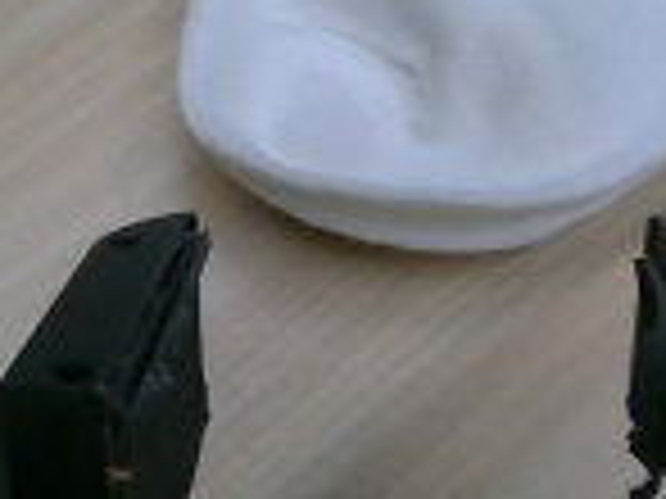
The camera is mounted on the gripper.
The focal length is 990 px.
(1) Looking at this photo, what's the depth of pixel (38, 183)? Answer in a sentence.
Solution: In this image, the depth of pixel (38, 183) is roughly 15.4 centimeters.
(2) How far is pixel (613, 419) to pixel (233, 34)? Tell me briefly.
Solution: Between pixel (613, 419) and pixel (233, 34), the distance is 8.4 centimeters.
(3) Length of the straight line joining pixel (323, 97) and pixel (609, 220)? Tell me briefly.
Solution: Straight-line distance, pixel (323, 97) to pixel (609, 220): 5.0 centimeters.
(4) Estimate depth: pixel (233, 34). Tell me briefly.
Solution: The camera depth at pixel (233, 34) is 15.8 centimeters.
(5) From this vantage point, how far off is pixel (609, 220)? Tell me briefly.
Solution: Pixel (609, 220) appears at a camera distance of 16.0 centimeters.
